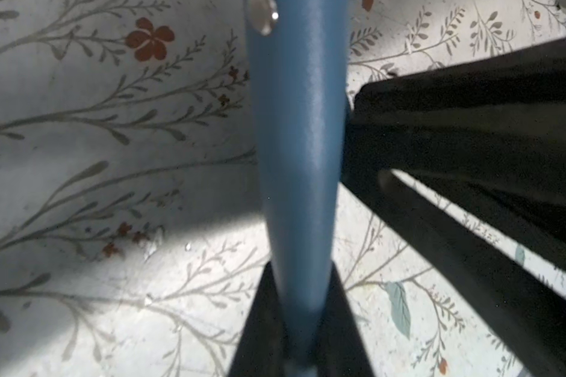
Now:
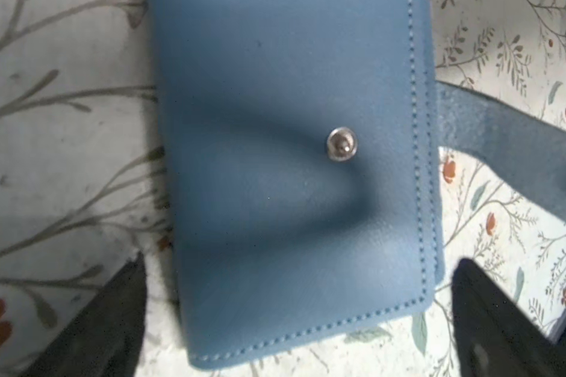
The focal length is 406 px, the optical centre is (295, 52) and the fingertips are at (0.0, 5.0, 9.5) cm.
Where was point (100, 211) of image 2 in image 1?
[42, 226]
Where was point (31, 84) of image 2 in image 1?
out of view
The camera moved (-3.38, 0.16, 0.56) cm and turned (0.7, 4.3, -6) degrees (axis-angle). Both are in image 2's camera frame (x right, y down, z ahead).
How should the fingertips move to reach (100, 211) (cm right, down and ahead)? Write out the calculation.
In image 1: (42, 226)
Lens distortion: small
With the camera's turn undone = (42, 226) rotated by (-0.7, -4.3, 6) degrees = (-22, 211)
Shift in x = -22 - 100 = -122 px
Pixels from centre = -22 - 295 = -317 px
Depth = (focal length · move right - pixels from centre · move ahead) / shift = (406 · (-3.38) - (-317) · 0.56) / (-122) = (-1372.28 - (-177.52)) / (-122) = -1194.76 / (-122) = 9.8 cm
Right of the camera ≈ -4.7 cm
Down from the camera ≈ 3.6 cm
From the fingertips = (right, down, depth) - fingertips = (-4.7, 3.6, 9.8) - (0.0, 5.0, 9.5) = (-4.7, -1.4, 0.3) cm
Between the fingers? maybe
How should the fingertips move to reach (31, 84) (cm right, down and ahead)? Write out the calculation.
In image 1: out of view, so can't triangulate
Depth by eye ≈ 9.0 cm
Right of the camera = (x - centre x) · depth / focal length = (31 - 295) · 9.0 / 406 = -5.9 cm
Down from the camera = (y - centre y) · depth / focal length = (84 - 52) · 9.0 / 406 = 0.7 cm
From the fingertips = (right, down, depth) - fingertips = (-5.9, 0.7, 9.0) - (0.0, 5.0, 9.5) = (-5.9, -4.3, -0.5) cm
Between the fingers? no
